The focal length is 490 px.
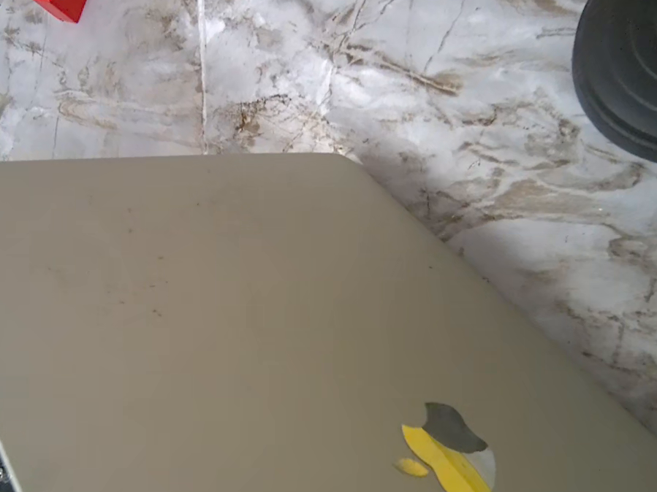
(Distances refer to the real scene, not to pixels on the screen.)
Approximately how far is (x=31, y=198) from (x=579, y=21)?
0.837ft

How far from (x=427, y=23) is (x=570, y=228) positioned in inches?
5.49

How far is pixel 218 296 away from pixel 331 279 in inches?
1.91

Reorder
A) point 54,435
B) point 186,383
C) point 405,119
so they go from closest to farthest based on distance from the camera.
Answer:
point 54,435, point 186,383, point 405,119

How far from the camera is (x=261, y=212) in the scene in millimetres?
195

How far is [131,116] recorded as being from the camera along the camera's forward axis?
0.382 m

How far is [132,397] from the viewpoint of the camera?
104 millimetres

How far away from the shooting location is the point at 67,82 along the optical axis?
1.384 feet

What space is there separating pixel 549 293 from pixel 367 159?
12.1 centimetres

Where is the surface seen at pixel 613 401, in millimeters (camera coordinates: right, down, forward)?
(121, 63, 212)

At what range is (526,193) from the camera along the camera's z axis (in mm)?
260

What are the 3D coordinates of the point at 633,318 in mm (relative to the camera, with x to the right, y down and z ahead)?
(137, 32, 229)

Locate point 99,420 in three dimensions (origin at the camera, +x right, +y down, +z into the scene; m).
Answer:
(-0.048, 0.034, 0.096)

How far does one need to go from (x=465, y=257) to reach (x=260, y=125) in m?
0.158

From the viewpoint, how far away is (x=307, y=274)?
0.174 m

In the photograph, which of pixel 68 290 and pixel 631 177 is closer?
pixel 68 290

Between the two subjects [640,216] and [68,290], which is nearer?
[68,290]

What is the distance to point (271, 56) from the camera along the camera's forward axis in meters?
0.342

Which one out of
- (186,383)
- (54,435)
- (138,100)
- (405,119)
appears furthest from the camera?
(138,100)

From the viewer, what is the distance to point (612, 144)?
25.1cm

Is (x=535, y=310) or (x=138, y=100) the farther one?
(x=138, y=100)

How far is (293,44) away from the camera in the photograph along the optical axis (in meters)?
0.338

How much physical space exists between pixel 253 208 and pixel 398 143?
0.126m
